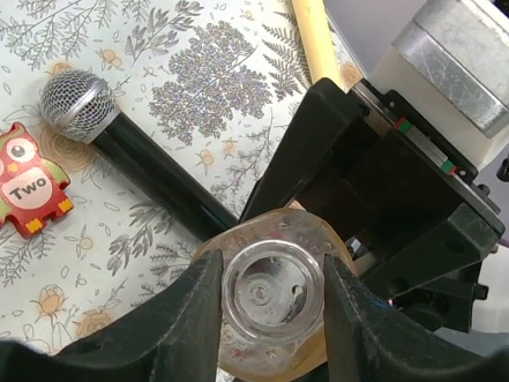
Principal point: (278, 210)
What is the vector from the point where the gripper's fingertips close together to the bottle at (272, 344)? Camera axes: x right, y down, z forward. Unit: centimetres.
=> (0.0, 2.6, -0.1)
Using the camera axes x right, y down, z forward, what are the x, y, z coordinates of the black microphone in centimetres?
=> (-13.6, -7.3, 30.6)
